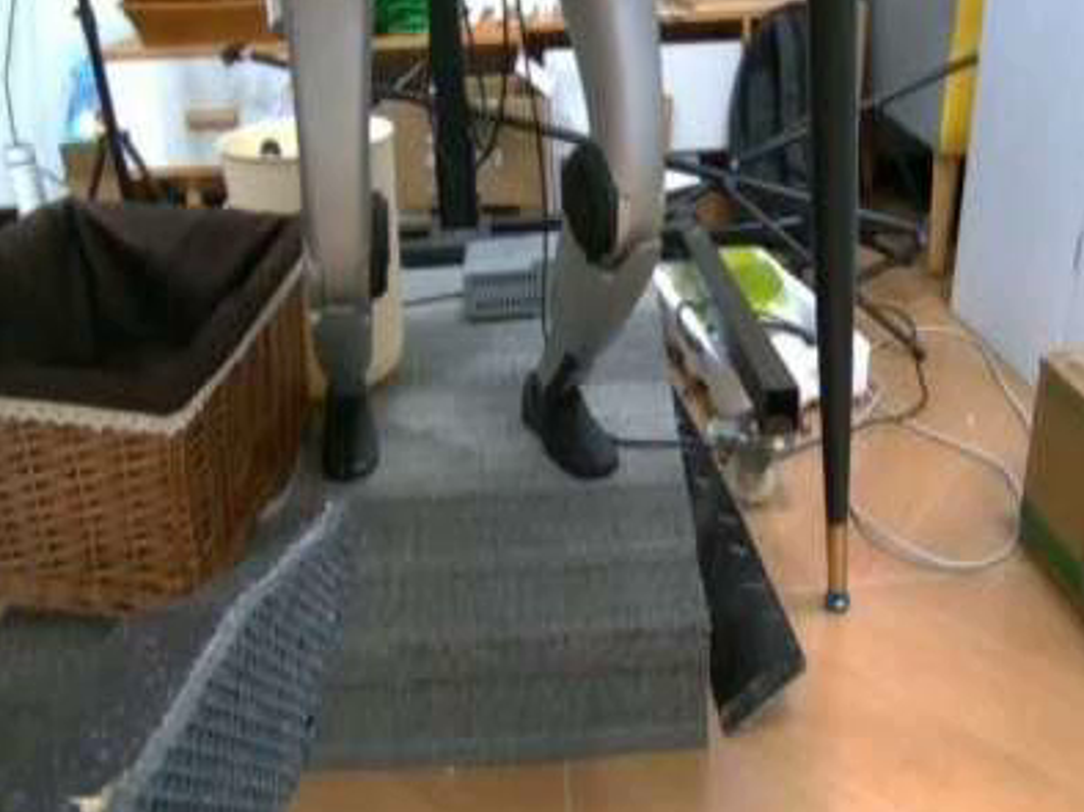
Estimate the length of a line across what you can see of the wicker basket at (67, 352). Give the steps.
Real size ≈ 48.6 cm
Endpoints: (67, 199), (67, 612)
Size in the image = 612 − 199 = 413 px
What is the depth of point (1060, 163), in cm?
148.0
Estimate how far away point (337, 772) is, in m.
0.961
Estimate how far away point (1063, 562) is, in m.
1.150
